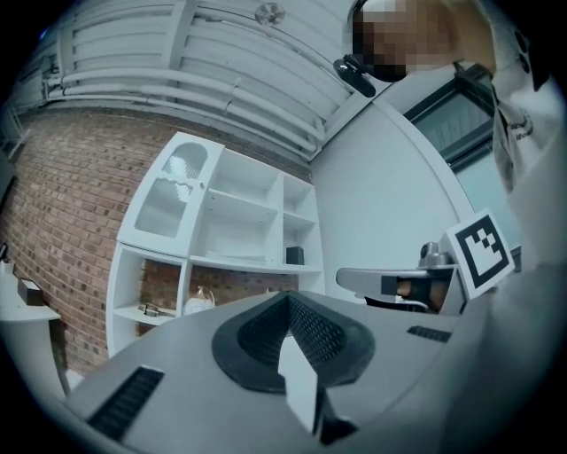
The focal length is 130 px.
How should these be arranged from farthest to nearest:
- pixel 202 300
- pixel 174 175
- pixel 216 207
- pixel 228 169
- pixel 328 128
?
pixel 328 128
pixel 228 169
pixel 216 207
pixel 174 175
pixel 202 300

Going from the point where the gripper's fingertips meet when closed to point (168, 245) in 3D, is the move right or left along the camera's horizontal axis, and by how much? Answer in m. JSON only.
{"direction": "left", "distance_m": 0.428}

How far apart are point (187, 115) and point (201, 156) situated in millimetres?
964

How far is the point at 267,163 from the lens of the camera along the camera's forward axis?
4.212 ft

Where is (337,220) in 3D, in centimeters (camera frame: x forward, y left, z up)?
(114.9, -46.4, 4.6)

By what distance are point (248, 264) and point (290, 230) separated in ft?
1.682

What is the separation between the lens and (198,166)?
0.567m

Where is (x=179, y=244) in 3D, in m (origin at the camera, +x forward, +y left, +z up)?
(0.416, 0.388, -0.069)

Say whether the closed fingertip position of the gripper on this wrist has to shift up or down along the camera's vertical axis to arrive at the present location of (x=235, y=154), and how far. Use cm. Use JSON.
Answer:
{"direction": "up", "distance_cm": 48.2}

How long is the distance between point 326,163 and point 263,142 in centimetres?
74.5

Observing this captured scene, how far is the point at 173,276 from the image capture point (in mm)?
578

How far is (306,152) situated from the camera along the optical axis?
1406 millimetres

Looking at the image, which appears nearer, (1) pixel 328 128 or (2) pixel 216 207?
(2) pixel 216 207

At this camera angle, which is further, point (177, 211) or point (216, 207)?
point (216, 207)

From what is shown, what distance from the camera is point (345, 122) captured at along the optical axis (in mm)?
1182

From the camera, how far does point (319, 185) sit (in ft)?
4.770

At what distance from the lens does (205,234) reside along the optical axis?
2.306ft

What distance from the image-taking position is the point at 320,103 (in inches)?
46.07

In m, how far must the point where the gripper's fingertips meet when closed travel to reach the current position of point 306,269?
0.620

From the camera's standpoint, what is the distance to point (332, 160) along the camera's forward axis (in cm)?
133.6

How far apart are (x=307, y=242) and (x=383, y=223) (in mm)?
536

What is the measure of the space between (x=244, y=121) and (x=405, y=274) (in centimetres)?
152.0

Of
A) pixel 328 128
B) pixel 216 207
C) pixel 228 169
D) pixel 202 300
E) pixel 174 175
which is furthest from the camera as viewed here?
pixel 328 128

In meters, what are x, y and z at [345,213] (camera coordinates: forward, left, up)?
(1.089, -0.514, 0.105)

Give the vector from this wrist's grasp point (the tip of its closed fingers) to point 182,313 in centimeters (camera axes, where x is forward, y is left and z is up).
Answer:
(25.2, 37.6, -26.4)

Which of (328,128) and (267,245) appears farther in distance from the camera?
(328,128)

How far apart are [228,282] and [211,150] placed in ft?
2.502
